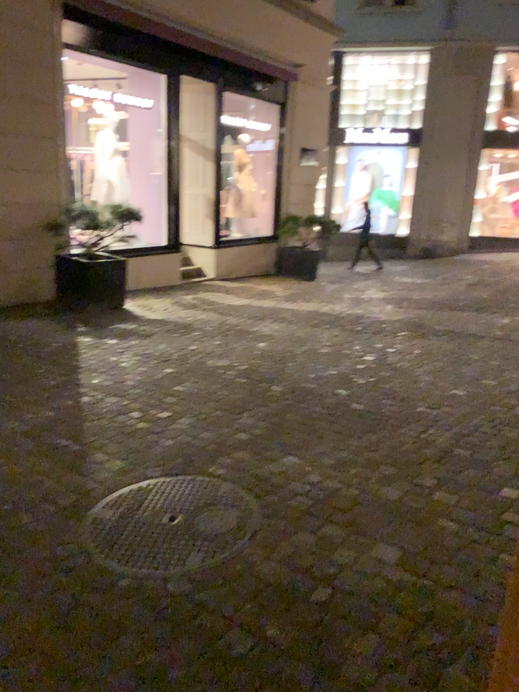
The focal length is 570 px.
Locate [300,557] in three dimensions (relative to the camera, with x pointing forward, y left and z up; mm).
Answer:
(1996, -146, -765)

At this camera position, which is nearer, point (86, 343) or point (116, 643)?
point (116, 643)

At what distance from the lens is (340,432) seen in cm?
311

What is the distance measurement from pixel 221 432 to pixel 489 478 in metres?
1.35

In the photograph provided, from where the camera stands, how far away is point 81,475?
2.57 m

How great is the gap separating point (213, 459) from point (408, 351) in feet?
8.14

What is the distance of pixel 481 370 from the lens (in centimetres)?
427

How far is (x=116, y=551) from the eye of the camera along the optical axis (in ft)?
6.70

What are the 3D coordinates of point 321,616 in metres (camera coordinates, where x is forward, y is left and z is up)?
(1.72, -0.19, -0.84)

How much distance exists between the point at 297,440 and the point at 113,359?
6.25ft

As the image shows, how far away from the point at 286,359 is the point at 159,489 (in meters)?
2.12

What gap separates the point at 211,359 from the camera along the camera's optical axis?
4.39 metres

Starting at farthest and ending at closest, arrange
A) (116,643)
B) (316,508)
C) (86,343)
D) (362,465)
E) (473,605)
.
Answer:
(86,343)
(362,465)
(316,508)
(473,605)
(116,643)

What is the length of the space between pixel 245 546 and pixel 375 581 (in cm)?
47

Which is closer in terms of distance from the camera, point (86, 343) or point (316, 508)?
point (316, 508)

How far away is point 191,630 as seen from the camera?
1.67m

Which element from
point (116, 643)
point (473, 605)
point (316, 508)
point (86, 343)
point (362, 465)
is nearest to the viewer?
point (116, 643)

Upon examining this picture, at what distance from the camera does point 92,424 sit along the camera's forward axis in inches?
124

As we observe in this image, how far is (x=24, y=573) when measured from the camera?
1926mm

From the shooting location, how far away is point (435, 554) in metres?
2.03

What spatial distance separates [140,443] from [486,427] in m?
1.93

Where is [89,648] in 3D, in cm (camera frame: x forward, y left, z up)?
(162, 48, -88)
